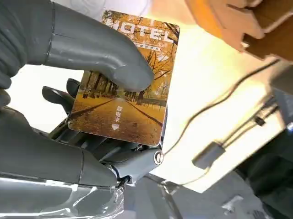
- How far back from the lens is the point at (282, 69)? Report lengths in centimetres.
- 34.8 centimetres
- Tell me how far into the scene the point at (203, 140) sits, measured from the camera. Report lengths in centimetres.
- 40.8 centimetres
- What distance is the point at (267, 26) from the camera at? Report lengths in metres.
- 0.137 metres
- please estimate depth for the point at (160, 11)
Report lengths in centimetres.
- 22.6 centimetres
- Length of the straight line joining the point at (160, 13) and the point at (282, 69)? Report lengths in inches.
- 10.2 inches
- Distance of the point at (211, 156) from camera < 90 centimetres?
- Yes
